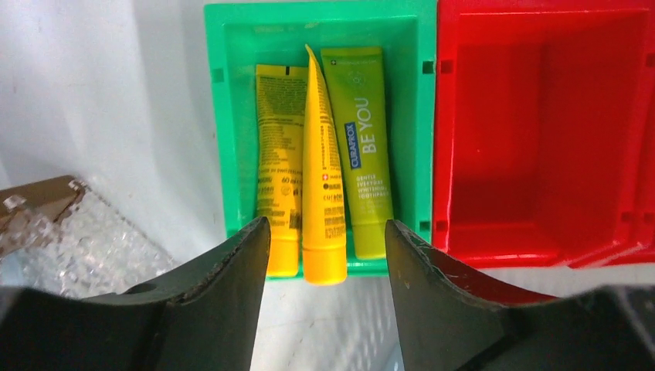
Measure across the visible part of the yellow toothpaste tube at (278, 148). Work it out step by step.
Physical size ≈ 14.8 cm
Endpoints: (273, 276), (282, 66)
Apparent size = sqrt((282 - 273)^2 + (276 - 66)^2) = 210 px
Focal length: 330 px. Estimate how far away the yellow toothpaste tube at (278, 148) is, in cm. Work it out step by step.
Depth = focal length * physical size / apparent size = 330 * 14.8 / 210 = 23.3 cm
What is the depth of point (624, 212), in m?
0.20
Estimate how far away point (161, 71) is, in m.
0.25
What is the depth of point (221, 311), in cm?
7.6
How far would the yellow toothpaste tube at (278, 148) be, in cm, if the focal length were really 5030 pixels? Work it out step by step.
Depth = focal length * physical size / apparent size = 5030 * 14.8 / 210 = 354.5 cm
